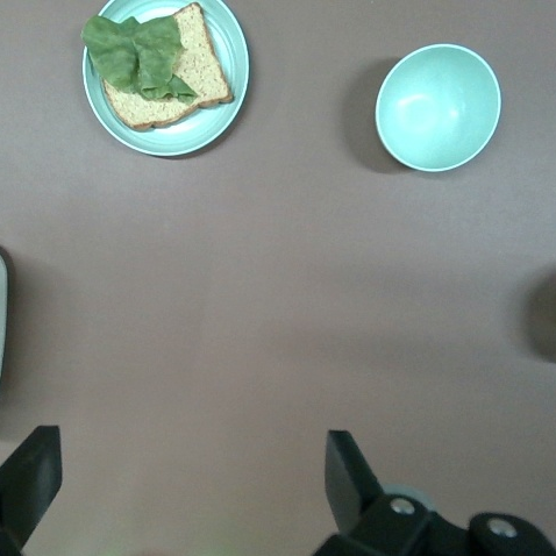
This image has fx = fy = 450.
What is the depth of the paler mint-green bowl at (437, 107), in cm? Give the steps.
Actual size ≈ 13.6 cm
Edge pixels: (438, 44), (438, 171)
Size in pixels = 171 − 44 = 127 px
Depth = focal length × actual size ÷ size in pixels = 450 × 13.6 ÷ 127 = 48.2 cm
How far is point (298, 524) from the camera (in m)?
0.656
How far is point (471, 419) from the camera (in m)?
0.611
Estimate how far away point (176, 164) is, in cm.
57.7
